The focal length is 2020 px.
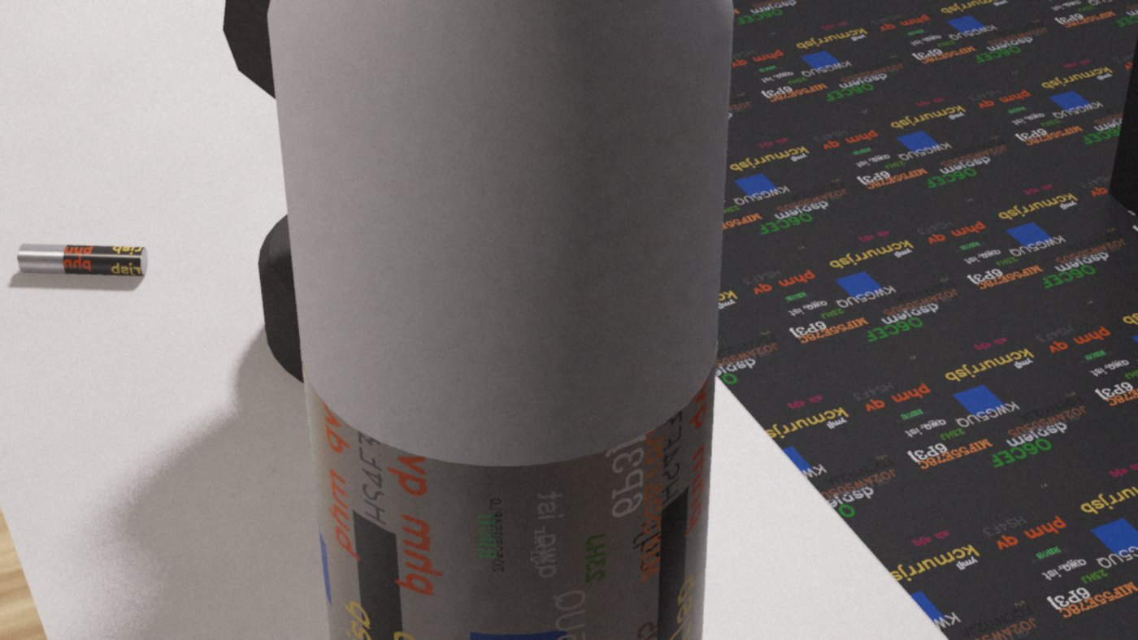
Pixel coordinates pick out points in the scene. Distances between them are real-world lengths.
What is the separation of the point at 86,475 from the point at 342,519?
23.0 cm

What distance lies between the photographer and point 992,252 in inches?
90.72

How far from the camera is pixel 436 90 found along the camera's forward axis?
0.347 m

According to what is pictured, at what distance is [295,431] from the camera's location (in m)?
0.646

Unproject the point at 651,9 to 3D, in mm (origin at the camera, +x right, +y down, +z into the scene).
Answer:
(14, -55, 355)

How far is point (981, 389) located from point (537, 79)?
5.940 ft

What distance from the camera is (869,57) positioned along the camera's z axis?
8.784ft

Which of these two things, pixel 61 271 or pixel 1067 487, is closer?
pixel 61 271

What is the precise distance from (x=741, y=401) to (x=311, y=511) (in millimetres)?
1492

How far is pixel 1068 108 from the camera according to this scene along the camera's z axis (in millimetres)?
2568

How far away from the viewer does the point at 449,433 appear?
389mm

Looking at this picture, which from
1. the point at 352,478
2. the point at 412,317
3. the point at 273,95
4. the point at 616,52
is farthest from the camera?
the point at 273,95

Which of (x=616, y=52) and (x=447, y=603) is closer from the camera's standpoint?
(x=616, y=52)

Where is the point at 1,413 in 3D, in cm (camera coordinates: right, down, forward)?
(-18.4, 3.0, 65.4)

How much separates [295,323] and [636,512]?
259 millimetres

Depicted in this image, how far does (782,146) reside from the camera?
2494 mm

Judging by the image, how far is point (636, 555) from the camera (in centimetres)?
41.9
